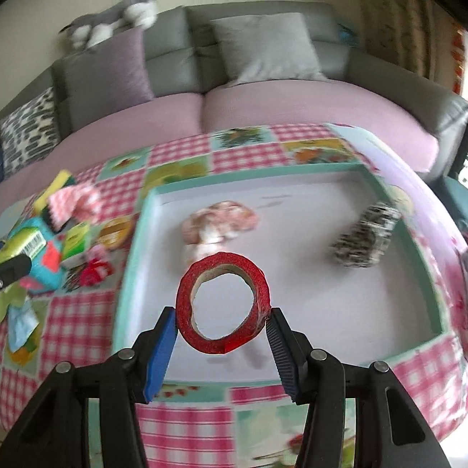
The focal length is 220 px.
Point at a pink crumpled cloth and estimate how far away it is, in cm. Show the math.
Position in the image: (219, 223)
Endpoints: (183, 241), (255, 212)
Span in the image = √((255 − 183)² + (241 − 212)²) = 78 px
Actual span ≈ 8.0 cm
Depth = focal length × actual span / span in the image = 220 × 8.0 / 78 = 22.6 cm
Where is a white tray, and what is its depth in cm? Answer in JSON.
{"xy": [324, 288], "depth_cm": 18.7}
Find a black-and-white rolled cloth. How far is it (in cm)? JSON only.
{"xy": [365, 234], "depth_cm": 16.1}
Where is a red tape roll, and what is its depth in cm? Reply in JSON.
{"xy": [222, 302], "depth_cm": 20.1}
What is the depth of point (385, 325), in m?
0.152
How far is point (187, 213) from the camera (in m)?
0.274
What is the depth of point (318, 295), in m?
0.185
